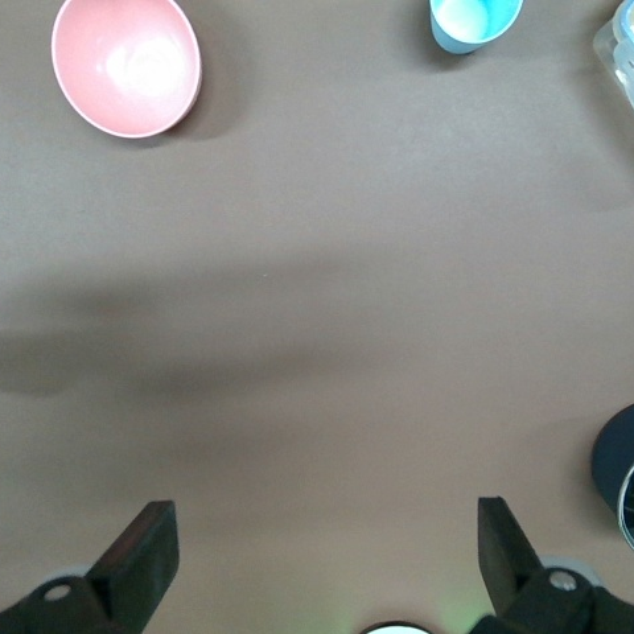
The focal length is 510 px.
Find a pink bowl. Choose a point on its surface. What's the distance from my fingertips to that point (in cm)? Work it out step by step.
Where the fingertips would meet: pixel (330, 505), depth ≈ 16.4 cm
Pink bowl: pixel (127, 62), depth ≈ 50.3 cm
Ahead = object depth - fingertip depth = 50.3 - 16.4 = 33.9 cm
Right of the fingertips ≈ -22.4 cm
Down from the fingertips ≈ -31.4 cm
Total distance = √(ahead² + right² + down²) = √(33.9² + (-22.4)² + (-31.4)²) = 51.4 cm
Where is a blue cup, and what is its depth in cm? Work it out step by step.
Pixel: (464, 25)
Edge pixels: (432, 27), (509, 27)
Size in pixels = 509 - 432 = 77 px
Real size ≈ 6.7 cm
Depth = focal length × real size / size in pixels = 510 × 6.7 / 77 = 44.4 cm
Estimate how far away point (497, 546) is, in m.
0.125
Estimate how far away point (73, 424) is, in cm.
62.0
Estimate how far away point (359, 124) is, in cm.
52.2
